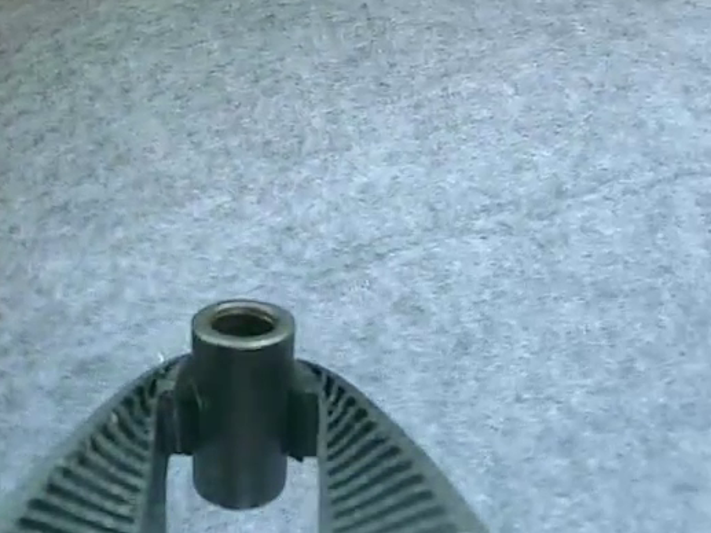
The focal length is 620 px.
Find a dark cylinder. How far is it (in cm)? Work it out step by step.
Position in the image: (237, 375)
Endpoints: (227, 507), (242, 301)
Apparent size = sqrt((242 - 227)^2 + (507 - 301)^2) = 207 px
True size: about 3.8 cm
Distance from the camera = focal length * true size / apparent size = 620 * 3.8 / 207 = 11.4 cm
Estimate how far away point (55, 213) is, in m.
0.24
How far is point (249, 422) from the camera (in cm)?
11.1
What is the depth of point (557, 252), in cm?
21.0
